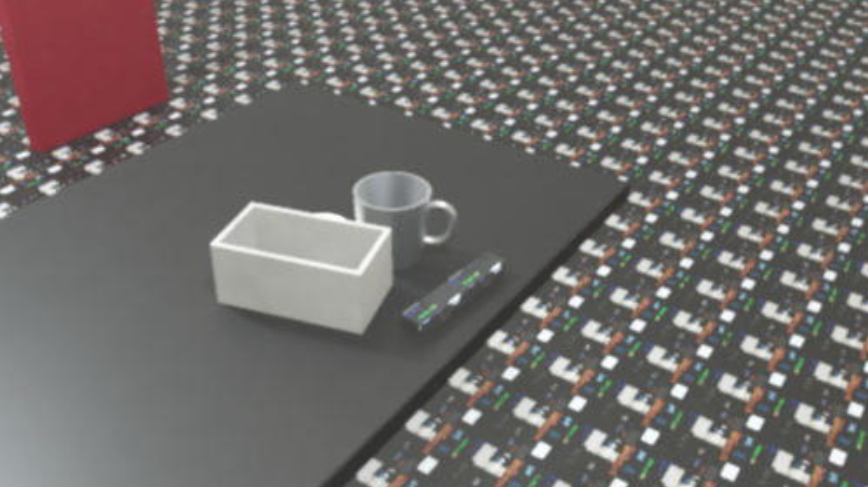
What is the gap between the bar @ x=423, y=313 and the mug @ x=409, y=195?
1.5 inches
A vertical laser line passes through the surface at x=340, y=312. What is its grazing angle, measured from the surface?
0°
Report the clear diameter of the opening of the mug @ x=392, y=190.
3.2 inches
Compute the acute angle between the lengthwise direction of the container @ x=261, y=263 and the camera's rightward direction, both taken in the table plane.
17°
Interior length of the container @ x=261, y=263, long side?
6.1 inches
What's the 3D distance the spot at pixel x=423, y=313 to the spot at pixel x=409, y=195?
7.0 inches
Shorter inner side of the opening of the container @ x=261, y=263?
3.1 inches
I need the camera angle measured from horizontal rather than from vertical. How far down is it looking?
33°
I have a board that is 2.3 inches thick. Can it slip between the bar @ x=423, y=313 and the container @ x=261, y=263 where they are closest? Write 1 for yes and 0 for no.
0
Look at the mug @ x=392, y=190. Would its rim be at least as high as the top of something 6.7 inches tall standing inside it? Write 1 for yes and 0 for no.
0
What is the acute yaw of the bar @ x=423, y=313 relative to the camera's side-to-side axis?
52°
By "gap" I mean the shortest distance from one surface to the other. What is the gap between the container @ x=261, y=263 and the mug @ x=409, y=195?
0.7 inches
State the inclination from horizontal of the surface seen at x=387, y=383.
0°
